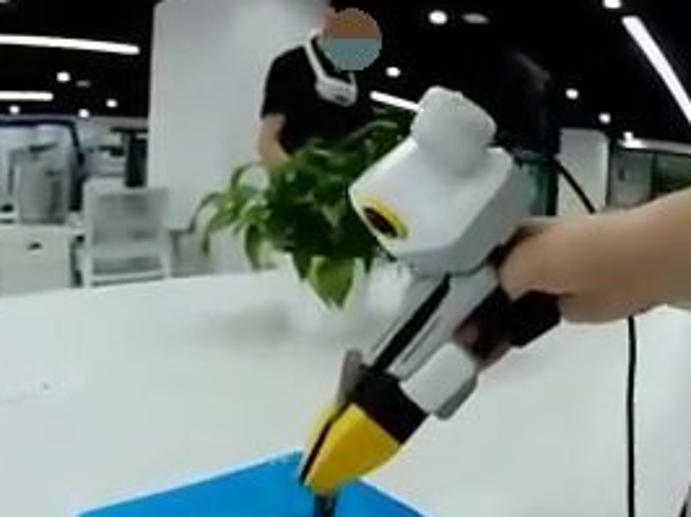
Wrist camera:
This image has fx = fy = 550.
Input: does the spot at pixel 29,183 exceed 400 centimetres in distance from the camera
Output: No.
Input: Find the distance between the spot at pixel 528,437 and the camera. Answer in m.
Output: It's about 0.527 metres away.
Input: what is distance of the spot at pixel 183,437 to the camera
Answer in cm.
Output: Its depth is about 46.4 centimetres.
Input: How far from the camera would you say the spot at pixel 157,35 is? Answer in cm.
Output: Roughly 373.1 centimetres.
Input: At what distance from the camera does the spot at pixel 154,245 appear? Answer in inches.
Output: 113.7 inches from the camera.
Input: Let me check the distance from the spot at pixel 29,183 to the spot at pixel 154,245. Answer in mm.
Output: About 1016 millimetres.
